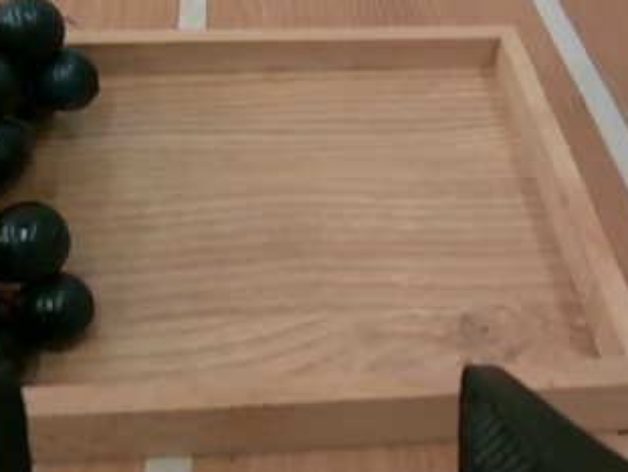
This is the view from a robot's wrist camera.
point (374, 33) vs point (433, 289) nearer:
Point (433, 289)
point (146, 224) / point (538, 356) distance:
12.6 centimeters
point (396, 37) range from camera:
29.7 centimeters
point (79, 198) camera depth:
25.9 centimeters
